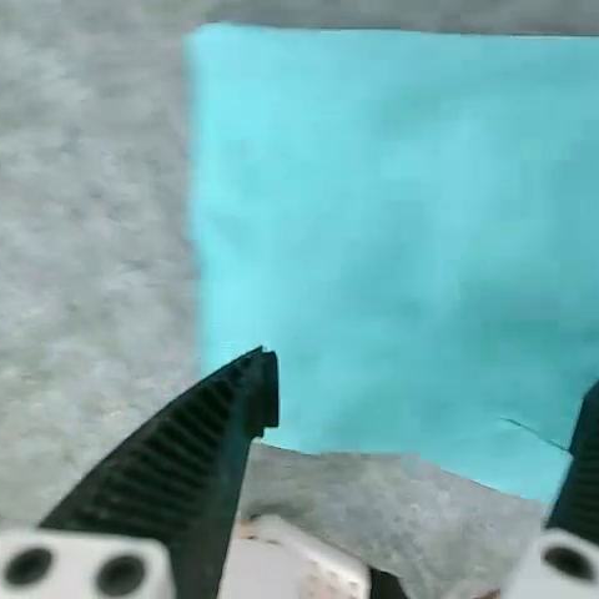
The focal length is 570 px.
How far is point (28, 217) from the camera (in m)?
0.205
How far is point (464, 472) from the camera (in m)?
0.239
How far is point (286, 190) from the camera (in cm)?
19.7
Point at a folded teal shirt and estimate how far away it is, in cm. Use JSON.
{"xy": [421, 186], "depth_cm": 19.3}
